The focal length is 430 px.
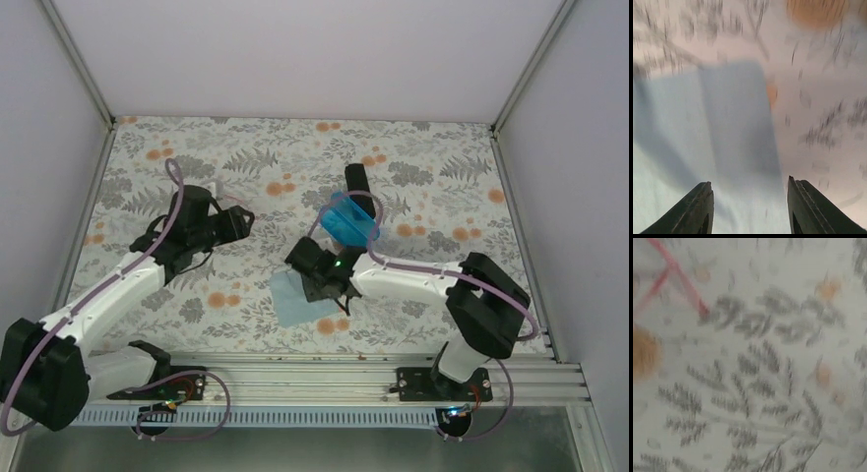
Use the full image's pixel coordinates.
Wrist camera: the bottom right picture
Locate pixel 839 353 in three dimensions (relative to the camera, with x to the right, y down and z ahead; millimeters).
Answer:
(62, -1, 288)

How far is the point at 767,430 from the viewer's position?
0.256m

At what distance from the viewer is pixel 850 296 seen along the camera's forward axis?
30.5 centimetres

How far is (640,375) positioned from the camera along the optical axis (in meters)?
0.237

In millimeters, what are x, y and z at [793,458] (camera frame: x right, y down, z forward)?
(27, 63, 257)

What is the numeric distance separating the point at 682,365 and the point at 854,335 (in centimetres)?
12.5

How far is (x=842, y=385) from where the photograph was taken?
28.4 cm

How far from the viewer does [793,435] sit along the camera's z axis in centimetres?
26.1

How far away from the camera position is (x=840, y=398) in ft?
0.921

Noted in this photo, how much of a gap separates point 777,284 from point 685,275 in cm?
6.0

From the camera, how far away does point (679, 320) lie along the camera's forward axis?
252 mm

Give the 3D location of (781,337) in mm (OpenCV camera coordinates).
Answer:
(21, -11, 274)

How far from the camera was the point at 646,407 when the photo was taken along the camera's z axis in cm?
23.4

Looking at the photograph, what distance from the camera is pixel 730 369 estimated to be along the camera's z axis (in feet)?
0.840

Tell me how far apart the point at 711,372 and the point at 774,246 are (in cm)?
10.0

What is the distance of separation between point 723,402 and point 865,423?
101 mm
